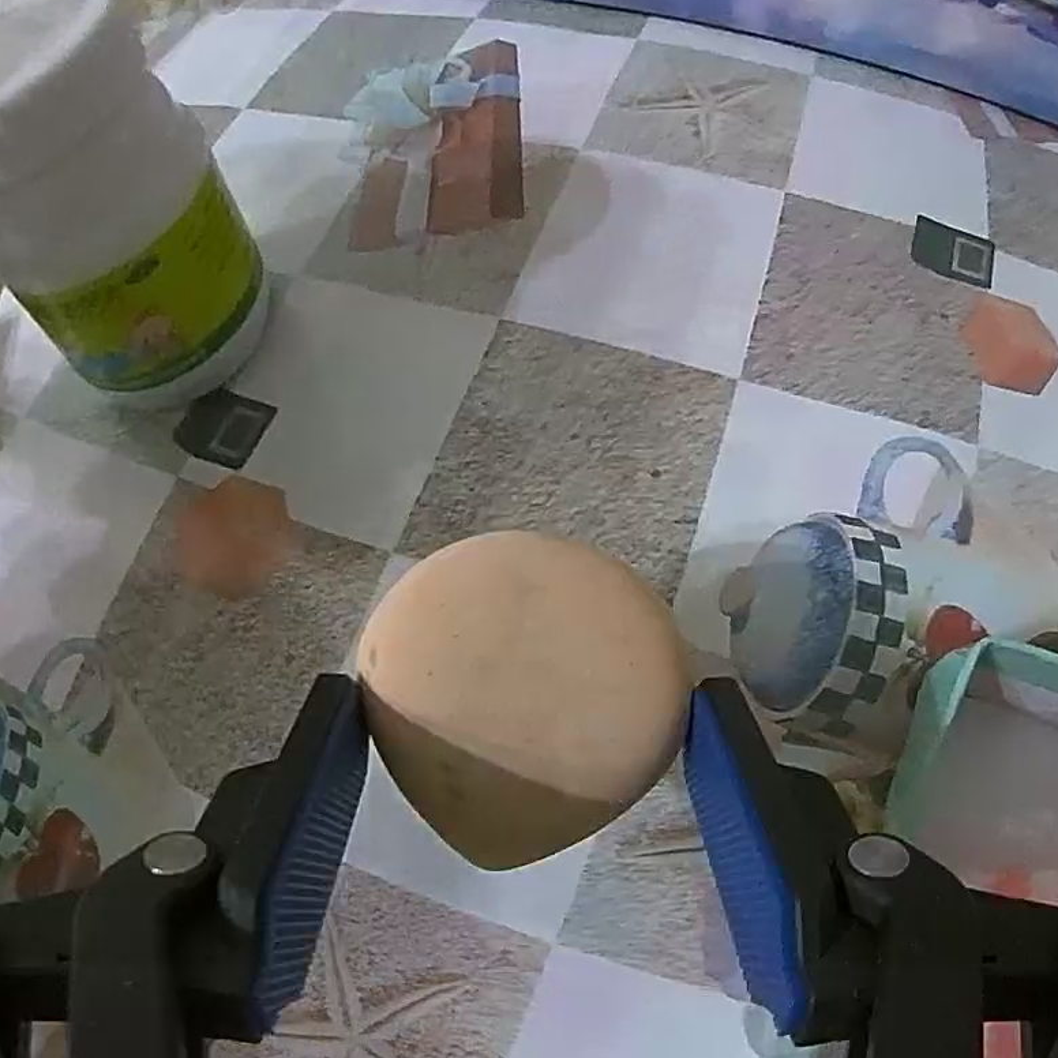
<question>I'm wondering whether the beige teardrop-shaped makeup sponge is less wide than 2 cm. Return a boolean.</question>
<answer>False</answer>
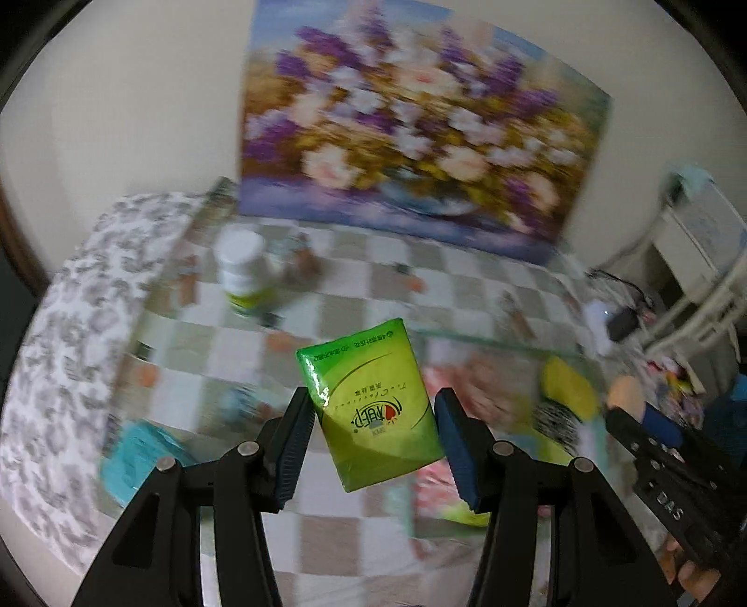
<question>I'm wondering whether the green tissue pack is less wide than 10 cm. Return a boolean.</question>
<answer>True</answer>
